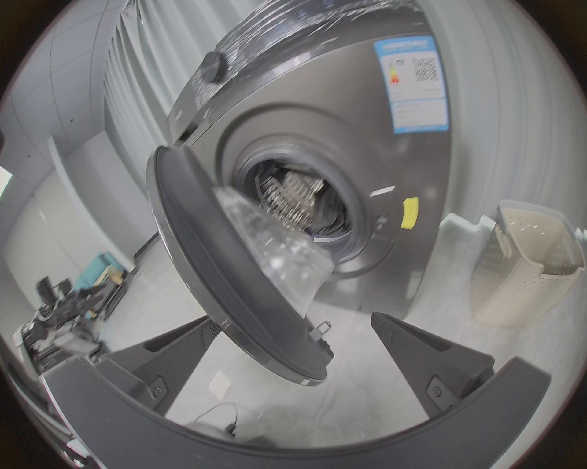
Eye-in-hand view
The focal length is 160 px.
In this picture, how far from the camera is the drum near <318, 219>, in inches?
19 in.
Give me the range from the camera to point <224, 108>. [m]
Close to 0.22 m.
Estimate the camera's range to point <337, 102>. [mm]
Point <337, 102> sits about 160 mm away.
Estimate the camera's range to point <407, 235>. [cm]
24 cm, roughly.
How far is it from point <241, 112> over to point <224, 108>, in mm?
Somewhere around 38 mm.
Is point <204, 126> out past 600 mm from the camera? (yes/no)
No.
